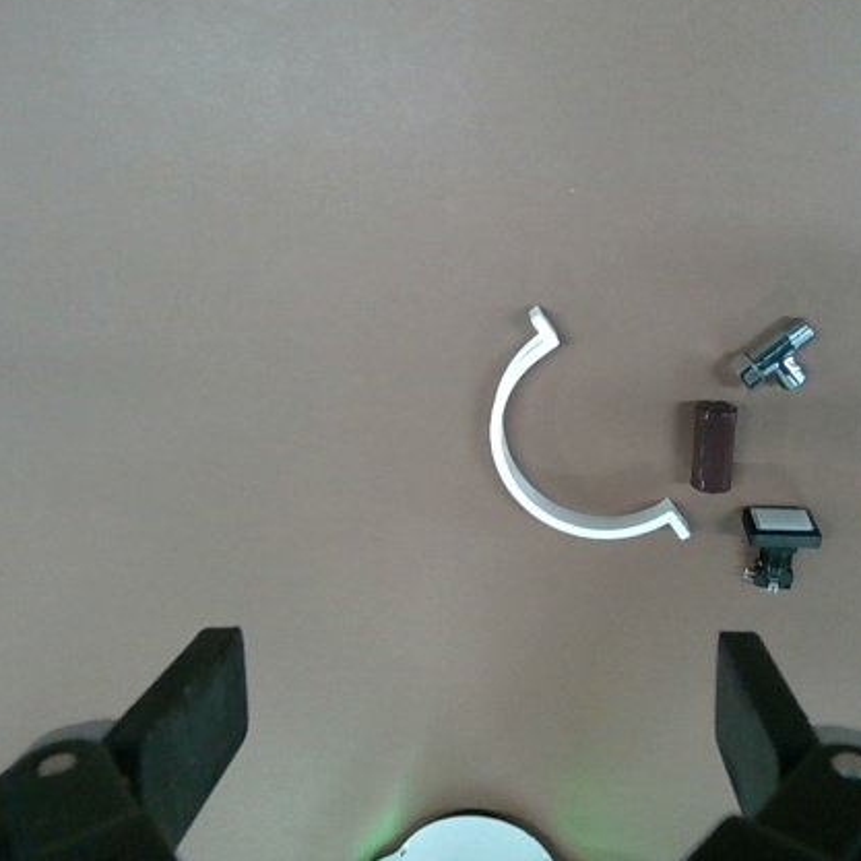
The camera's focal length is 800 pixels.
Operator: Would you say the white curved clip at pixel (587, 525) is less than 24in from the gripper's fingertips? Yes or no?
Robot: Yes
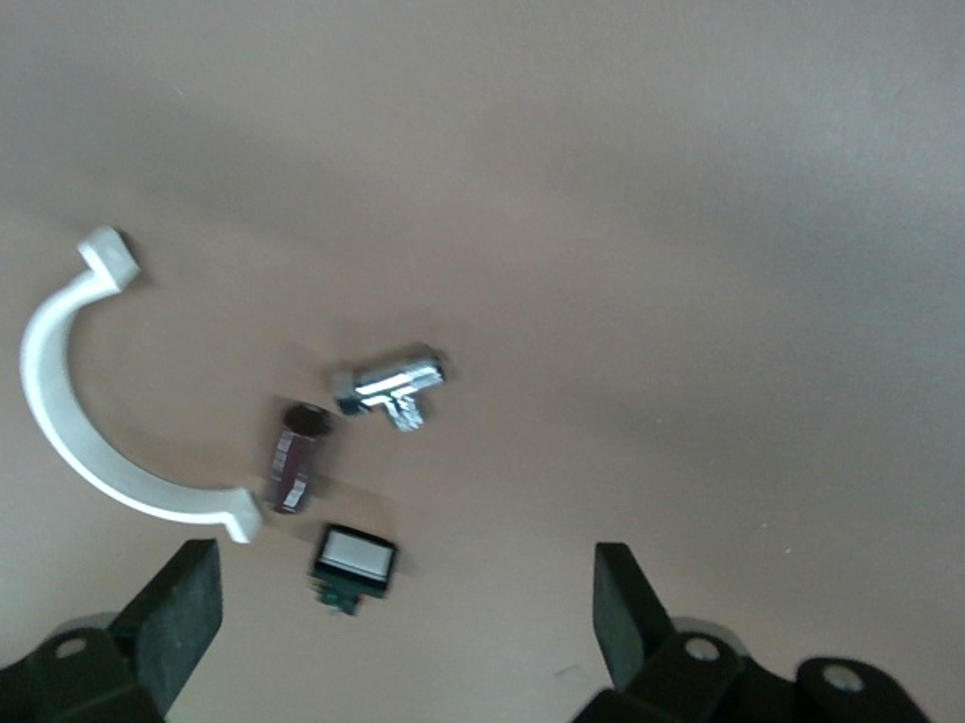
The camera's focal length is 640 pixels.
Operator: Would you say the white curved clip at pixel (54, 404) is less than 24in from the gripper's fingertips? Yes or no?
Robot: Yes
